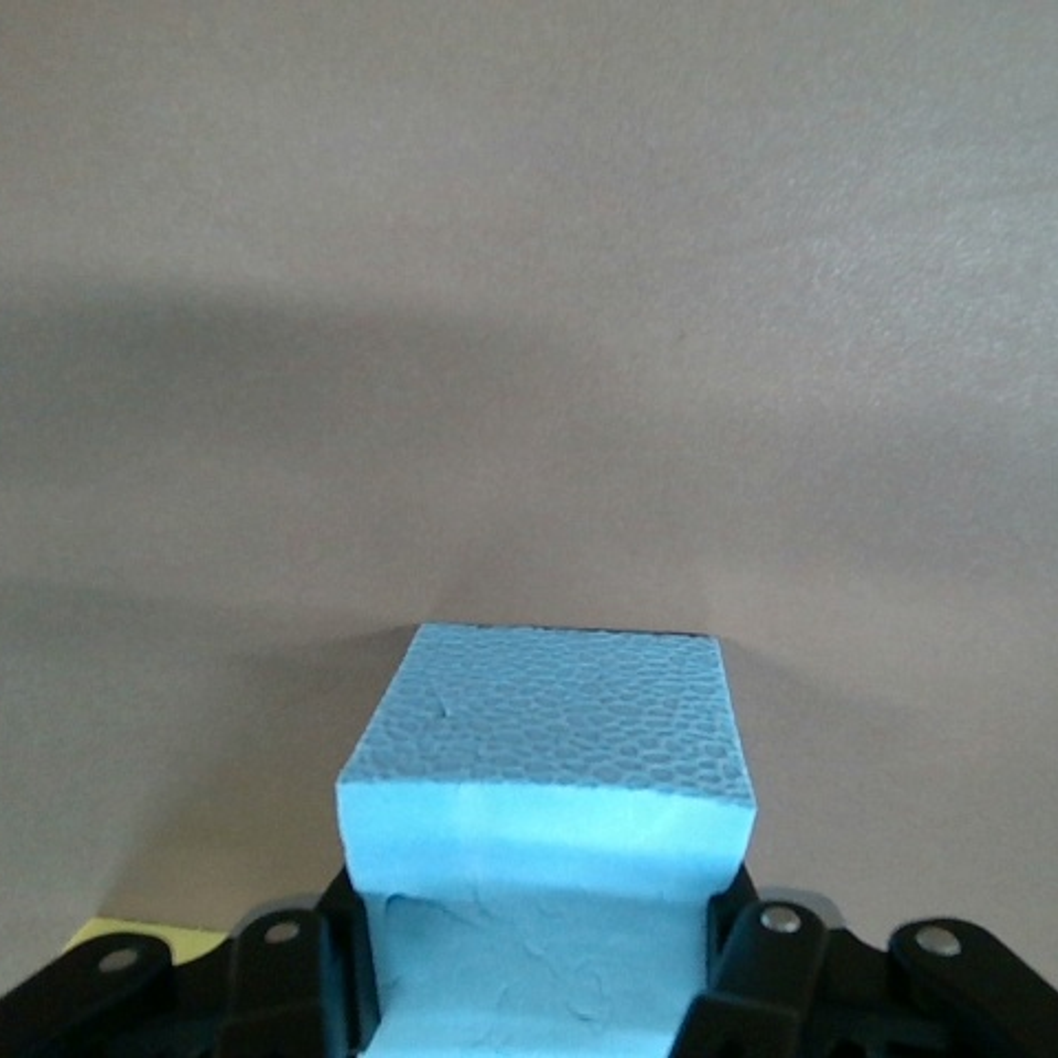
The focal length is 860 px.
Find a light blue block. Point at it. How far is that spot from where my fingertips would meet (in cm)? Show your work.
Where the fingertips would meet: pixel (551, 843), depth ≈ 16.4 cm
Light blue block: pixel (545, 794), depth ≈ 11.6 cm
Ahead = object depth - fingertip depth = 11.6 - 16.4 = -4.8 cm
Right of the fingertips ≈ 0.2 cm
Down from the fingertips ≈ -2.4 cm
Total distance = sqrt(ahead^2 + right^2 + down^2) = sqrt((-4.8)^2 + 0.2^2 + (-2.4)^2) = 5.4 cm
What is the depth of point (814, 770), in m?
0.182
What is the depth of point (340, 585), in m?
0.169
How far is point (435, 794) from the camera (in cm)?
11.5
